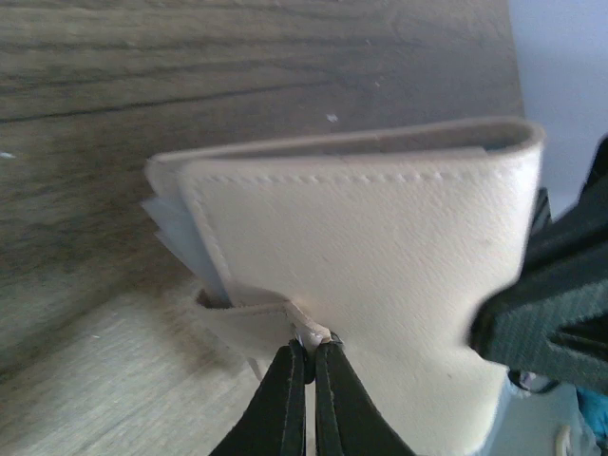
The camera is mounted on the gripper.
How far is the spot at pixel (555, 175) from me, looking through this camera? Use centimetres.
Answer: 60.8 cm from the camera.
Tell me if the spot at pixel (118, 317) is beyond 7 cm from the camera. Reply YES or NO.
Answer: YES
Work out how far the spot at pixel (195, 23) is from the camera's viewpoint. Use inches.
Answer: I'd say 5.9 in.
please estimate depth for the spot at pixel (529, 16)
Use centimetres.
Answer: Depth: 55.2 cm.
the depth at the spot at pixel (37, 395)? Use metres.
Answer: The depth is 0.104 m.
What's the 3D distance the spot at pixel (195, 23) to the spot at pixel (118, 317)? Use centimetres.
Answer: 11.7 cm
